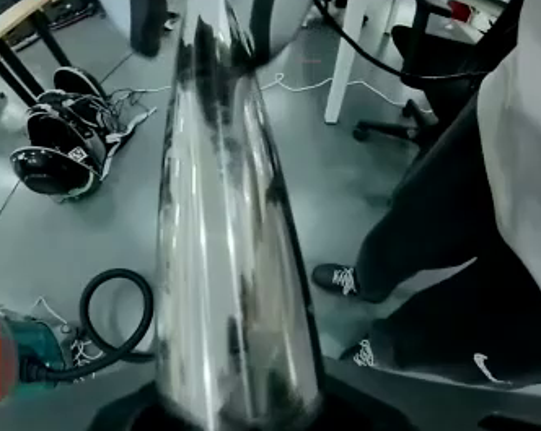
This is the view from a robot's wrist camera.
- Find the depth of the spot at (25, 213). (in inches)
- 40.8 inches
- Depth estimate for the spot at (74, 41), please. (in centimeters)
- 193.7 centimeters
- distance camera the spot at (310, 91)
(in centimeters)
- 137.2 centimeters
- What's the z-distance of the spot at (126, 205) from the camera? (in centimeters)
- 105.7 centimeters
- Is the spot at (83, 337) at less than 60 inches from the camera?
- yes
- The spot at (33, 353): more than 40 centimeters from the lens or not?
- yes
